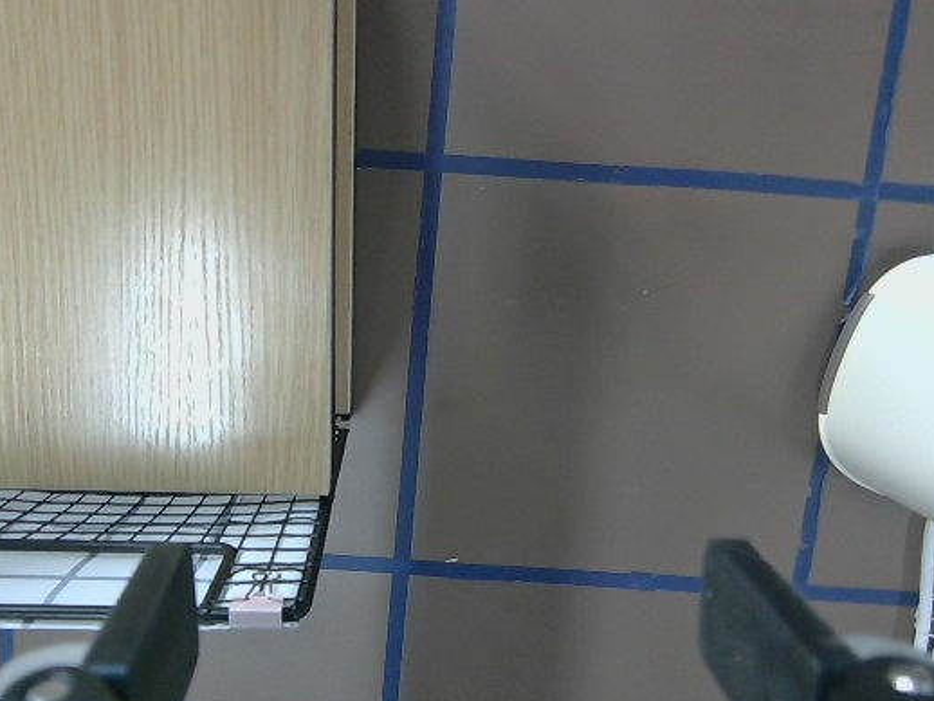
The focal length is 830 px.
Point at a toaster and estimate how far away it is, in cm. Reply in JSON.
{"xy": [891, 402], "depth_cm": 43.3}
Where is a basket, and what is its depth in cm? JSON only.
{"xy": [267, 528], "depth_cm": 41.0}
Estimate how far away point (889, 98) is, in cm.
45.9
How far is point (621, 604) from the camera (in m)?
0.49
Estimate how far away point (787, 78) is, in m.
0.46
